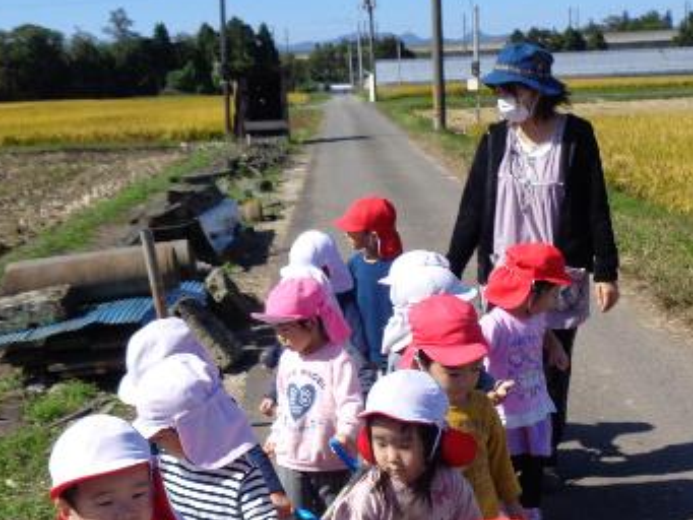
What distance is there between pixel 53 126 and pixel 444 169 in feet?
86.4

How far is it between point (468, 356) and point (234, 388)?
14.7 ft

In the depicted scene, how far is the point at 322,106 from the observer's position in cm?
7787

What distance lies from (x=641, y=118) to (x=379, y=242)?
85.2 feet

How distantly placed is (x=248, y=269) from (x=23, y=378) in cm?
481

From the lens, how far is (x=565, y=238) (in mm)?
5089

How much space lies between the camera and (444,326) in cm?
363

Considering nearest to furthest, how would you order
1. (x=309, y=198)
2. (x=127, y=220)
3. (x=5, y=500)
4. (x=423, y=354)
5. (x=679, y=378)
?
(x=423, y=354)
(x=5, y=500)
(x=679, y=378)
(x=127, y=220)
(x=309, y=198)

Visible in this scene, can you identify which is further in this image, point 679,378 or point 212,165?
point 212,165

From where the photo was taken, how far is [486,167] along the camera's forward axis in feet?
17.1

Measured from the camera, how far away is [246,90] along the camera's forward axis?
32477mm

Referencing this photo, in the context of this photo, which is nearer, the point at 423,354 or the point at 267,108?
the point at 423,354

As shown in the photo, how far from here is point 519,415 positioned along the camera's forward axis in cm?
444

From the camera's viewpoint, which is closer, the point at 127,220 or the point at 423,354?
the point at 423,354

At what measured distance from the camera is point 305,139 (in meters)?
39.2

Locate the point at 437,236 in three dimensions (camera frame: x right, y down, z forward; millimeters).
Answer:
(1254, -312, 13662)

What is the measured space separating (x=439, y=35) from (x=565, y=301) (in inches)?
1167

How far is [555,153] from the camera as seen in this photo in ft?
16.4

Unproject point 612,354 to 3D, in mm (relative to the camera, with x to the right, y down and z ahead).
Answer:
(2113, 749, 7819)

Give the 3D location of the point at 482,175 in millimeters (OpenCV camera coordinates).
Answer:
(714, -437, 5249)

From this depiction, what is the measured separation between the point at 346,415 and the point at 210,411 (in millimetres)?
806

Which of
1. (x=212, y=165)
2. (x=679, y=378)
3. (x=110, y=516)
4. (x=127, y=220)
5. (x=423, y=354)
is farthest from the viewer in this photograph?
(x=212, y=165)

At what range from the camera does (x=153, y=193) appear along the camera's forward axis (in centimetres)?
2022
